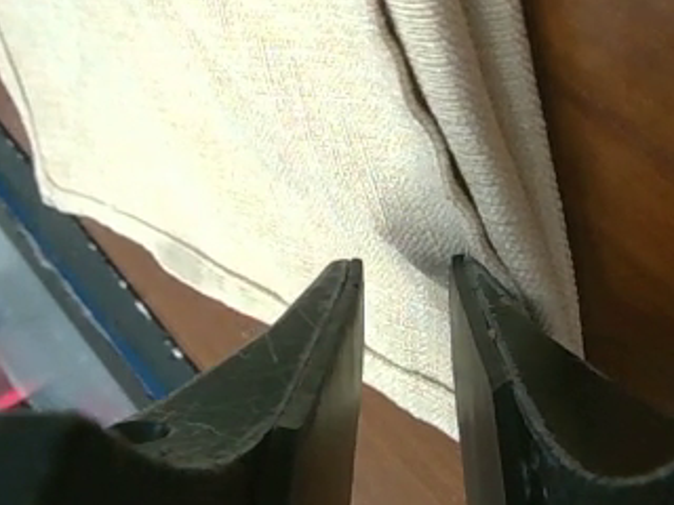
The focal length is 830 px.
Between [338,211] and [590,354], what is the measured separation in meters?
0.058

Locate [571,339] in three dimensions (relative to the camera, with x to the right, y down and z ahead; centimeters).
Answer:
(3.8, 1.4, 13.2)

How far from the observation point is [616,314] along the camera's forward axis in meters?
0.128

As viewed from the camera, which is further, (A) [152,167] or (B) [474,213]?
(A) [152,167]

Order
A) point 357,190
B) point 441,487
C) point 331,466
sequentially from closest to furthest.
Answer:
1. point 331,466
2. point 357,190
3. point 441,487

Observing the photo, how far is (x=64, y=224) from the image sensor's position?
0.375 metres

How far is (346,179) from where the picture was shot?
15.8cm

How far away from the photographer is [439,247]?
0.145 m

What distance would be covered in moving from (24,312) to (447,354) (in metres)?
0.466

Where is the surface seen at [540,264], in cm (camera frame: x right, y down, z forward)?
(3.1, 0.2, 12.5)

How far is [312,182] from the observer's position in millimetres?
170

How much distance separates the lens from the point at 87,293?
1.308 ft

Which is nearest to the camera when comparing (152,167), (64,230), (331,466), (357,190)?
(331,466)

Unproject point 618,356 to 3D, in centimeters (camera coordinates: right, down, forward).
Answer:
(4.6, 1.7, 13.3)

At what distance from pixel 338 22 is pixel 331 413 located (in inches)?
2.45

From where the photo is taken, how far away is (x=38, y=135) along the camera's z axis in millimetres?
310

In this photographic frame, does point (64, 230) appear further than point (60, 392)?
No

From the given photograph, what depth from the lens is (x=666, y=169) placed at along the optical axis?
10.4 cm

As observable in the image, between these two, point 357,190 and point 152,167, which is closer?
point 357,190

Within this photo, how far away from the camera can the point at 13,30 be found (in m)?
0.279

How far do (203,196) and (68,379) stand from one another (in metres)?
0.386

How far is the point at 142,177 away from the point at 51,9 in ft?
0.183

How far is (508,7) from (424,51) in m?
0.015
